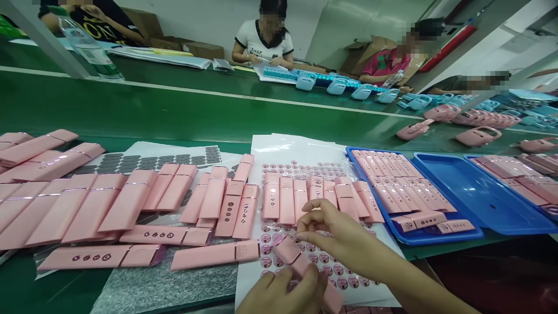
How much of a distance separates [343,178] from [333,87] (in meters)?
0.910

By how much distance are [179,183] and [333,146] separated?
44.8 cm

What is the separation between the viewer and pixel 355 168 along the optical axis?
387 mm

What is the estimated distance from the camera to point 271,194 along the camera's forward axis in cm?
26.5

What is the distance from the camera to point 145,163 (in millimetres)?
305

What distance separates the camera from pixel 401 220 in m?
0.291

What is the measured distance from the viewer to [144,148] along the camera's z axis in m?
0.329

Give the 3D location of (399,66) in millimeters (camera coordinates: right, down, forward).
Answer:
(1164, -1135, 1243)

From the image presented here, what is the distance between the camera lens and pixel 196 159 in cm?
33.5

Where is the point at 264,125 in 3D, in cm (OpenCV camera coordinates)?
(-10.5, -46.4, 142.0)

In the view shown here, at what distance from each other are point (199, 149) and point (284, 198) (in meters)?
0.274

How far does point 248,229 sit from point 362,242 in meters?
0.166

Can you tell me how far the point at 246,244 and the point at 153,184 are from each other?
21.5cm

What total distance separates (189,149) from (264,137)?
0.215 metres

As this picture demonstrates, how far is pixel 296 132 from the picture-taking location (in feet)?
5.941

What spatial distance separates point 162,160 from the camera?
0.317 metres

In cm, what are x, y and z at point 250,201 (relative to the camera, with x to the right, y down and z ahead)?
(-4.6, 10.7, 25.9)

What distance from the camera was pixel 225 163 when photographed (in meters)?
0.349
